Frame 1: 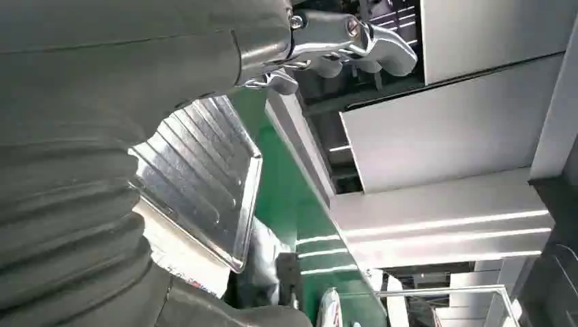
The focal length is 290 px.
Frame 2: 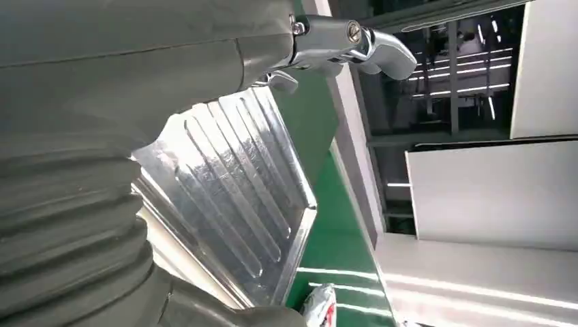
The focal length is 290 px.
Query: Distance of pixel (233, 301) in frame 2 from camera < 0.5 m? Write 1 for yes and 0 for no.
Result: 1
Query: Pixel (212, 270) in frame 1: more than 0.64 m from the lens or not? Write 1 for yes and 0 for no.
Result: 0
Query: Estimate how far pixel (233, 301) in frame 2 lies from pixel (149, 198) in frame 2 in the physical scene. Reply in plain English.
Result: 0.141 m or so.
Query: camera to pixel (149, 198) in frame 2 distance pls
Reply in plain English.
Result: 0.218 m.
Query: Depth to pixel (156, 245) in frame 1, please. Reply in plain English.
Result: Roughly 0.265 m from the viewpoint.
